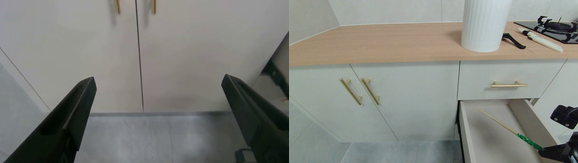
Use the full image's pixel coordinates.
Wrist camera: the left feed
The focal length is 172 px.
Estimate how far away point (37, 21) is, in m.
0.41
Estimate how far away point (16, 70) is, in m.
0.53
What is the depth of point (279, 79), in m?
0.50
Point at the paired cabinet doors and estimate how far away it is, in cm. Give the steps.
Pixel: (137, 50)
Edge pixels: (4, 52), (273, 52)
Size in the image = 273 - 4 = 269 px
True size: about 75.7 cm
Depth = focal length * true size / size in the image = 172 * 75.7 / 269 = 48.4 cm
